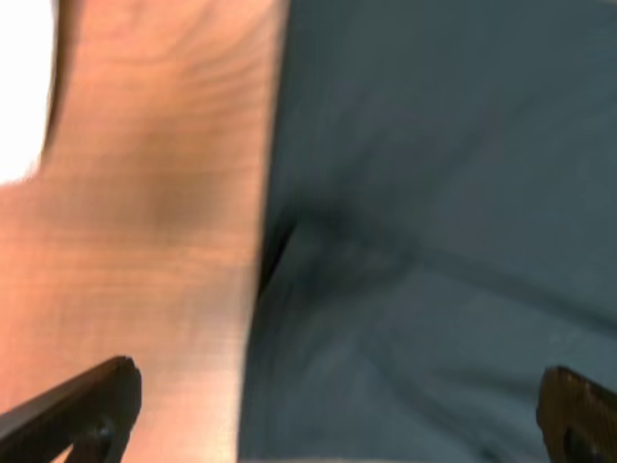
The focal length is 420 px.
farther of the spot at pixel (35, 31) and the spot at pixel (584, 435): the spot at pixel (35, 31)
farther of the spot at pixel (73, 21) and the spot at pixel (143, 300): the spot at pixel (143, 300)
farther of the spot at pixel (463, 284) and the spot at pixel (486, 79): the spot at pixel (463, 284)
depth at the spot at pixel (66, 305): 24.6cm
